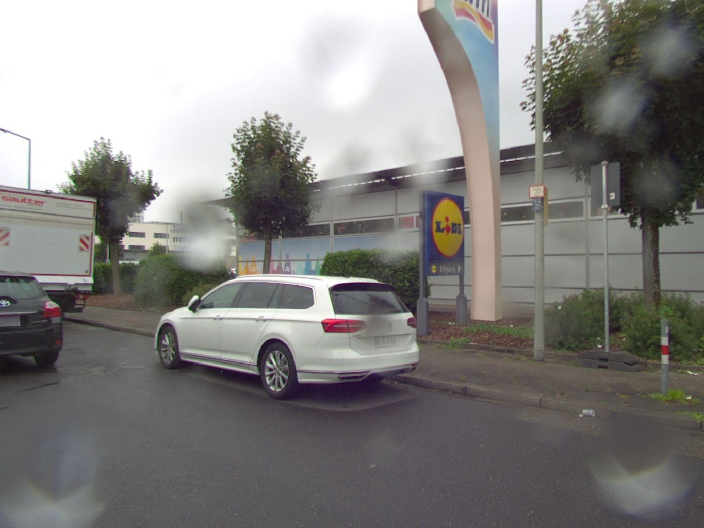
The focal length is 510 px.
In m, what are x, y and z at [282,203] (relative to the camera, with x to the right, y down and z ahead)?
(-2.20, -1.89, 16.58)

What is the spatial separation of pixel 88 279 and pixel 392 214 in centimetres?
1085

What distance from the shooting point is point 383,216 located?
2097 cm

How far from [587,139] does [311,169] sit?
33.7ft

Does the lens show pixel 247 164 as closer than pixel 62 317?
No

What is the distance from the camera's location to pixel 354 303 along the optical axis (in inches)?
230

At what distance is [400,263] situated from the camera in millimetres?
13656

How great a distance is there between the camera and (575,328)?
8.40m

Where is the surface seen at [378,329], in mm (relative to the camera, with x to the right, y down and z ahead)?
(316, 731, 5881)

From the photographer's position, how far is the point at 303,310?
6019 millimetres

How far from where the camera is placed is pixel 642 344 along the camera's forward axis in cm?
782

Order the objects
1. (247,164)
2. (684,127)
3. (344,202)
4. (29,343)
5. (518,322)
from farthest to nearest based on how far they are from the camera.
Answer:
(344,202) > (247,164) > (518,322) > (684,127) > (29,343)

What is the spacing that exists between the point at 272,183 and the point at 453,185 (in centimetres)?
667

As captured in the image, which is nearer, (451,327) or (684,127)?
(684,127)

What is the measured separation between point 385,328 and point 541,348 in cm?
409

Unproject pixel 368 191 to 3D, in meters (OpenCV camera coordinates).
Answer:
(0.71, -2.96, 21.45)

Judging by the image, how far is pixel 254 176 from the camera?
16.6m

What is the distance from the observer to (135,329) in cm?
1391

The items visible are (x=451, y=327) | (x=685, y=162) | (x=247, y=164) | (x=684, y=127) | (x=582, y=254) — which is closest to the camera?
(x=684, y=127)

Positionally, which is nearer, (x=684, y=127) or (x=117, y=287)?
(x=684, y=127)

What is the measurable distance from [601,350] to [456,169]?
35.6 ft

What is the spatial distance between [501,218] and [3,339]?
10182mm

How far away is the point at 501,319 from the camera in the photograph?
12.4 meters
